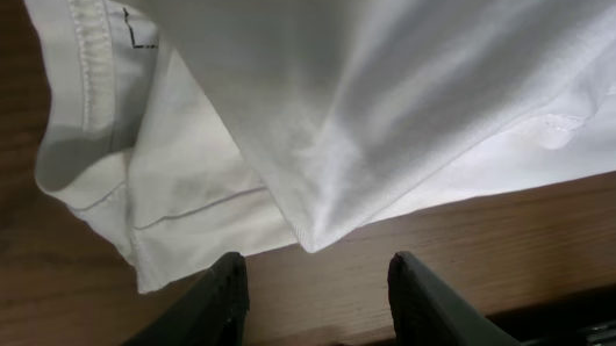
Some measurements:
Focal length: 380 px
How far do the fingertips need to slide left or right to match up with the white cloth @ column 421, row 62?
Right by 3.1 centimetres.
How far ahead along the tool axis is the white cloth from the TCP?
Approx. 3.8 centimetres.
